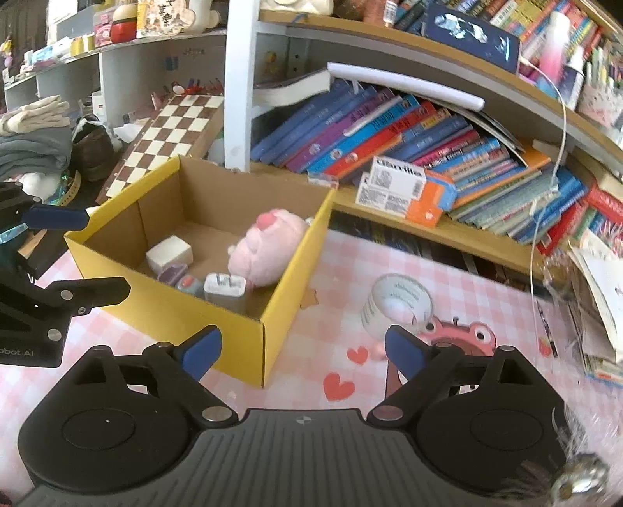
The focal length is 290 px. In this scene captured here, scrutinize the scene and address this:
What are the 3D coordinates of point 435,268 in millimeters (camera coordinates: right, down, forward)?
(221, 15, 445)

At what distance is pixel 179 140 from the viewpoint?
0.436 metres

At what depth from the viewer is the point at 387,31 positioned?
0.916 ft

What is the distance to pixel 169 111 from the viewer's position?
0.467 metres

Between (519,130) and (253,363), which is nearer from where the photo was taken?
(253,363)

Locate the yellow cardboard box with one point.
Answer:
(272, 289)

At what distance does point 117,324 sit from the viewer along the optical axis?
0.295m

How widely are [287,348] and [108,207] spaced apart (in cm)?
26.5

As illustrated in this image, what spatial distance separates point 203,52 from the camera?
0.600 metres

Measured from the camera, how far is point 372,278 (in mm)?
410

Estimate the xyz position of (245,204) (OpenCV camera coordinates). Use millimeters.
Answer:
(-79, -78, 397)

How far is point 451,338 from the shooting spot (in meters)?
0.345

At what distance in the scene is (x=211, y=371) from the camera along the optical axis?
27.8 centimetres

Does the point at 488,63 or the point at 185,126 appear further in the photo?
the point at 185,126

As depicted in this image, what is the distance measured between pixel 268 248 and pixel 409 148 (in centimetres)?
31.1

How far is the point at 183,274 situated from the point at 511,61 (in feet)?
1.764

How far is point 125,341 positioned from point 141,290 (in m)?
0.109

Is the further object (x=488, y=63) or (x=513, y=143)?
(x=513, y=143)
